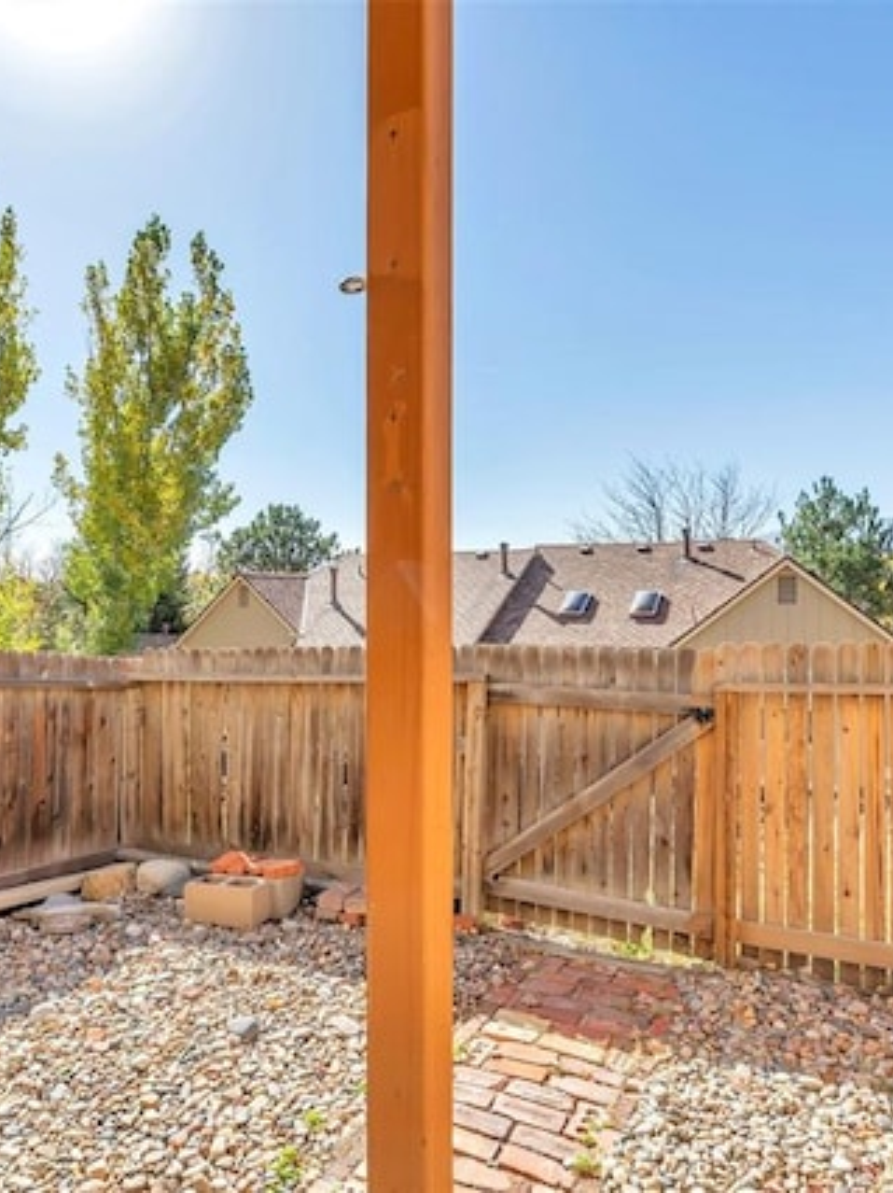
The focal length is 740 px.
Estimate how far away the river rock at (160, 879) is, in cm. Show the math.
Edges: (134, 876), (191, 876)
True span ~ 34.7 cm
Span in the image = 191 - 134 = 57 px
Distance = focal length * true span / span in the image = 740 * 34.7 / 57 = 450.5 cm
